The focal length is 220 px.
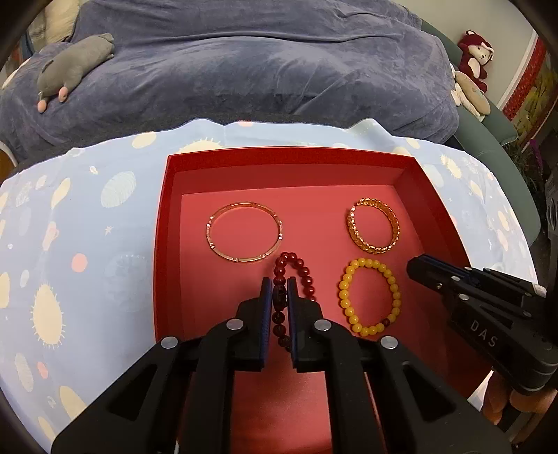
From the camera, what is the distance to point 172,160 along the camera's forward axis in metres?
0.14

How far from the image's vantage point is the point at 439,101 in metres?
0.70

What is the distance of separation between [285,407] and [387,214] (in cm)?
19.9

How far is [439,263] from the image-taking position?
0.429ft

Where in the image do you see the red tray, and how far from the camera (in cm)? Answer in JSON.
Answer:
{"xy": [164, 216], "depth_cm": 12.5}

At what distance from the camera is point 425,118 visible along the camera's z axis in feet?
2.35

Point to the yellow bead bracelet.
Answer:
(370, 296)

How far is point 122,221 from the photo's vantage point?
0.520 ft

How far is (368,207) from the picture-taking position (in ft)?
0.68

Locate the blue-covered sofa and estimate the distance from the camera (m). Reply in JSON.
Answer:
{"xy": [261, 63], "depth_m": 0.523}

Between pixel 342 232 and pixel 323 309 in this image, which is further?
pixel 342 232

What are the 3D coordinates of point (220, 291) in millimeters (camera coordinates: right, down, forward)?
(-42, 46, 146)

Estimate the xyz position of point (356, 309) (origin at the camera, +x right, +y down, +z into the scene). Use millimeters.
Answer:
(61, 66, 154)

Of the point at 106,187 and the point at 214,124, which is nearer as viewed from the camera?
the point at 106,187

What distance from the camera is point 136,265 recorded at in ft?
0.47

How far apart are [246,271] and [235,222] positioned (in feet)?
0.14

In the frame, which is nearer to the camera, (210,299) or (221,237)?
(210,299)

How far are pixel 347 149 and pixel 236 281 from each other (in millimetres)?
142

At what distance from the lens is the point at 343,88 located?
0.61m

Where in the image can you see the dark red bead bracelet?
[296, 267]

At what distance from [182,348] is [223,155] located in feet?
0.45

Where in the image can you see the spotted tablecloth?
[70, 244]
